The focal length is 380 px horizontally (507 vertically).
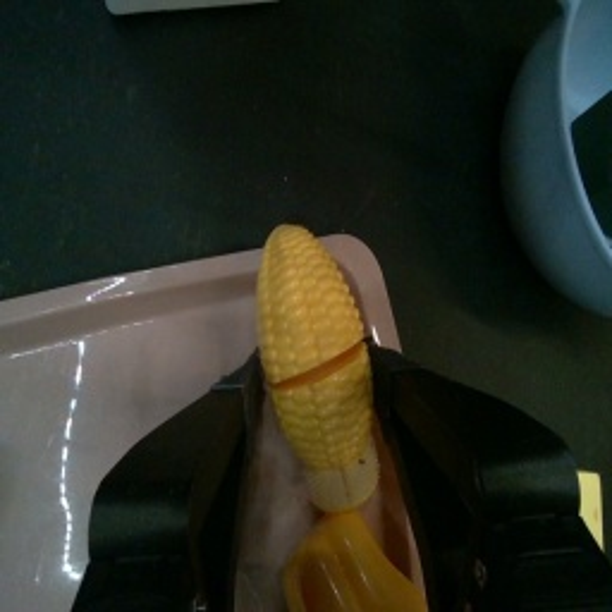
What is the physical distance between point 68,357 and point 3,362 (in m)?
0.022

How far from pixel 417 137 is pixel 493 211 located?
0.177 ft

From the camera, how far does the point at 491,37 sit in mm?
223

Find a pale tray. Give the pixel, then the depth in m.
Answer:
[120,359], 0.152 m

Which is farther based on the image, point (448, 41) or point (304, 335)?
point (448, 41)

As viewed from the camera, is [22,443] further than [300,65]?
No

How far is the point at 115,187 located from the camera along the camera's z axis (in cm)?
16.6

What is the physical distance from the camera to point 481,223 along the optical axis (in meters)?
0.208

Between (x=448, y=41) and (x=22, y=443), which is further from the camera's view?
(x=448, y=41)

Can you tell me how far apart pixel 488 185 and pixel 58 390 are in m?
0.224

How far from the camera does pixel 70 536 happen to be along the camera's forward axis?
0.142m

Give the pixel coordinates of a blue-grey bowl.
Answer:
[565, 132]

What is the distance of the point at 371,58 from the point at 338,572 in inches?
7.37

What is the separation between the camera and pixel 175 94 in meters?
0.176

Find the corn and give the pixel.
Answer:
(319,347)

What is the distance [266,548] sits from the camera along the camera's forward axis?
0.506 ft

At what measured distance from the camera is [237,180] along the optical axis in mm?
179

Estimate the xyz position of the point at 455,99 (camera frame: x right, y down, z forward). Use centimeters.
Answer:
(8.5, -9.0, 21.3)

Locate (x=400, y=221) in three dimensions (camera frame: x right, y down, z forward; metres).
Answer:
(0.049, -0.034, 0.196)

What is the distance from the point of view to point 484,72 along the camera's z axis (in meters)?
0.219
